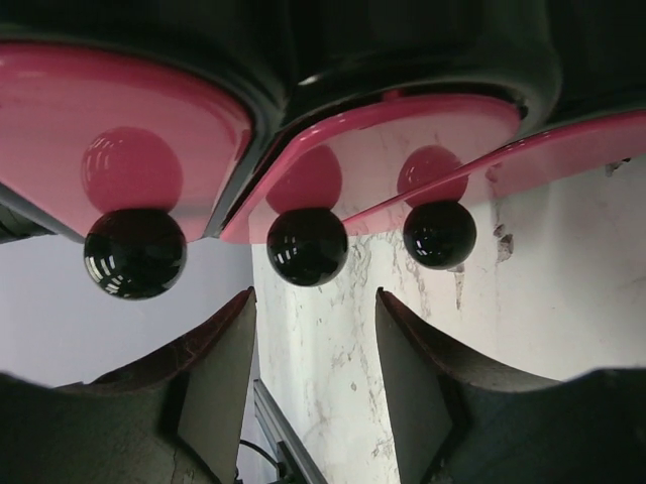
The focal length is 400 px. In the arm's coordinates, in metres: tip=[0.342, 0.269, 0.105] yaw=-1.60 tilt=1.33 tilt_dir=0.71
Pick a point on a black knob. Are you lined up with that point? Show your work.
Black knob: at (135, 247)
Spot straight below the gripper: (502, 282)
Error right in the picture ~ 0.009 m, ignoring height (the point only appears left of the landing spot because of the viewpoint)
Error up in the picture ~ 0.021 m
Picture right, in the arm's axes = (cos(yaw), sin(yaw)) = (cos(-1.60), sin(-1.60)) = (-0.029, -1.000)
Picture up, in the arm's axes = (-sin(yaw), cos(yaw)) = (1.000, -0.029)
Move = error right * picture right + error up * picture up = 0.009 * (-0.029, -1.000) + 0.021 * (1.000, -0.029) = (0.021, -0.010) m
New position = tip + move = (0.342, 0.269) + (0.021, -0.010) = (0.363, 0.259) m
Length of the move = sqrt(0.021**2 + (-0.010)**2) = 0.023 m
Lined up (within 0.02 m)? 0.023 >= 0.02, so no
